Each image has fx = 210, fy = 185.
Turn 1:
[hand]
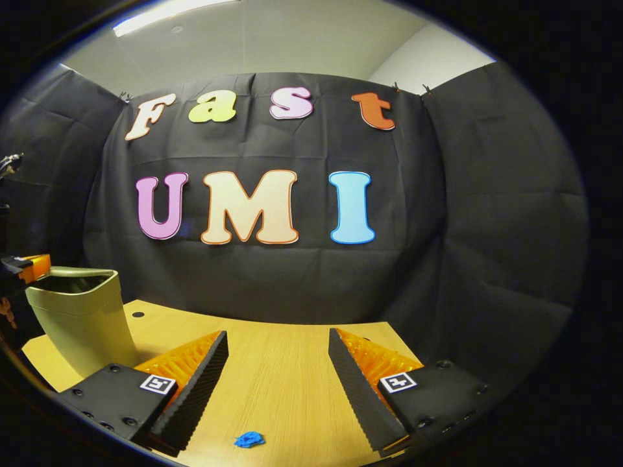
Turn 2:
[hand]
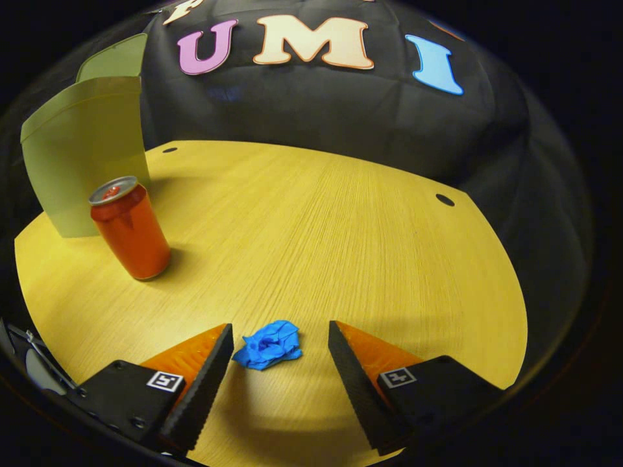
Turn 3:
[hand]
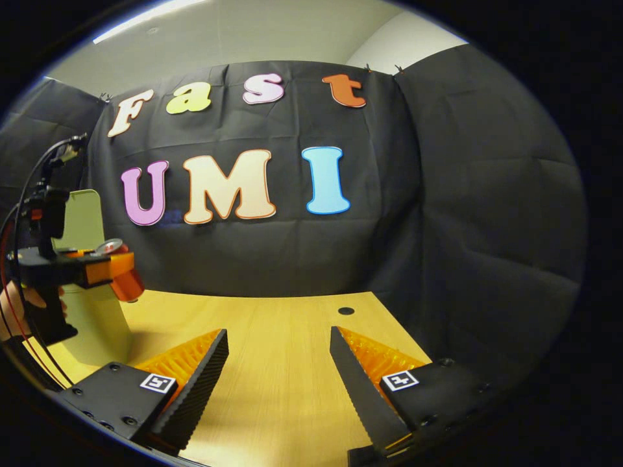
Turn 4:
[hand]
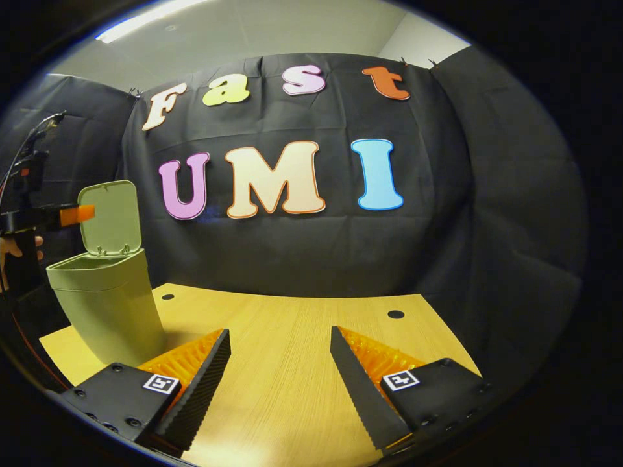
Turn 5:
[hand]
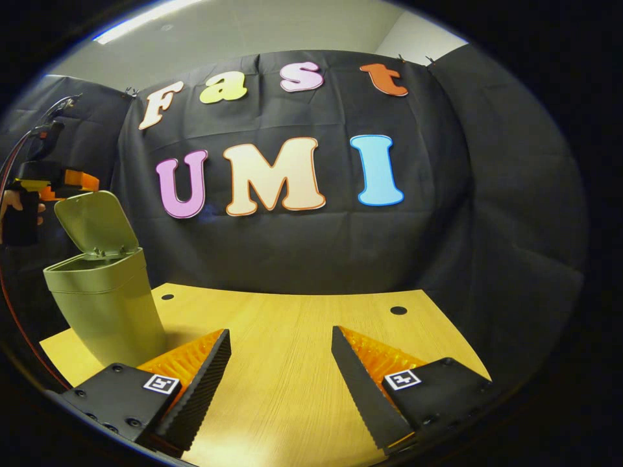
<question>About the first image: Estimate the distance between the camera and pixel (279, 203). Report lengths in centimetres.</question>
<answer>69.3 cm.</answer>
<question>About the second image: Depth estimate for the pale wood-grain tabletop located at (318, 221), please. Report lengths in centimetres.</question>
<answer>28.0 cm.</answer>
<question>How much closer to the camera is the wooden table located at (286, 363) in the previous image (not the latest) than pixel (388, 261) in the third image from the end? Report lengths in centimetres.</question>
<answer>43.8 cm.</answer>
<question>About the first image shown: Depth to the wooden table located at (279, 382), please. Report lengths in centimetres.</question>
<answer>34.2 cm.</answer>
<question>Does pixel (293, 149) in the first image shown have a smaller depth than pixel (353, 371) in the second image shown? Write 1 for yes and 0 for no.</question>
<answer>0</answer>
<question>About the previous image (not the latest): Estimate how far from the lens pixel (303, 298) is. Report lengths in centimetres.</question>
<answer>65.9 cm.</answer>
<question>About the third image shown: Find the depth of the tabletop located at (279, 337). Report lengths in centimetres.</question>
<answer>44.3 cm.</answer>
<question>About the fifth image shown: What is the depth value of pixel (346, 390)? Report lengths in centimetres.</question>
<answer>25.1 cm.</answer>
